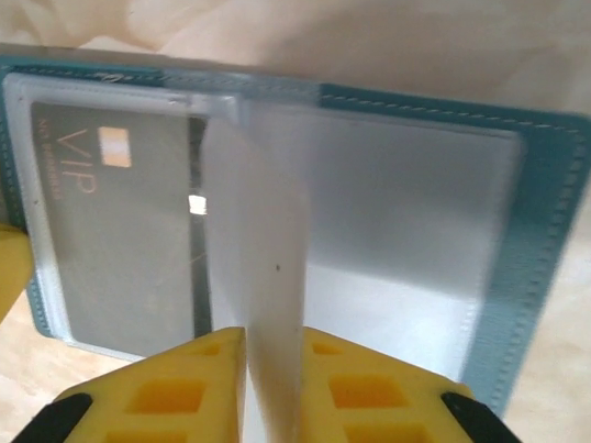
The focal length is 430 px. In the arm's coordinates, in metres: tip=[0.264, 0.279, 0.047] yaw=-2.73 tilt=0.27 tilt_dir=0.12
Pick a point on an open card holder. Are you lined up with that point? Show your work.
Open card holder: at (550, 201)
Where the gripper would land: (267, 347)
Gap right in the image ≈ 0.062 m
Gap up in the image ≈ 0.025 m
Image right, in the arm's axes = (cos(yaw), sin(yaw)) = (cos(-2.73), sin(-2.73)) = (-0.916, -0.400)
Image up, in the arm's axes = (-sin(yaw), cos(yaw)) = (0.400, -0.916)
Move = gap right · image right + gap up · image up = 0.062 · (-0.916, -0.400) + 0.025 · (0.400, -0.916) = (-0.047, -0.048) m
New position = tip + move = (0.264, 0.279) + (-0.047, -0.048) = (0.217, 0.231) m
Length of the move = √((-0.047)² + (-0.048)²) = 0.067 m
Lined up (within 0.02 m)? 0.067 ≥ 0.02, so no
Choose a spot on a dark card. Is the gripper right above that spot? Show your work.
Dark card: at (122, 234)
Where the gripper would land: (267, 347)
Gap right in the image ≈ -0.051 m
Gap up in the image ≈ 0.007 m
Image right, in the arm's axes = (cos(yaw), sin(yaw)) = (cos(-2.73), sin(-2.73)) = (-0.916, -0.400)
Image up, in the arm's axes = (-sin(yaw), cos(yaw)) = (0.400, -0.916)
Move = gap right · image right + gap up · image up = -0.051 · (-0.916, -0.400) + 0.007 · (0.400, -0.916) = (0.050, 0.014) m
New position = tip + move = (0.264, 0.279) + (0.050, 0.014) = (0.314, 0.293) m
Length of the move = √(0.050² + 0.014²) = 0.052 m
Lined up (within 0.02 m)? 0.052 ≥ 0.02, so no
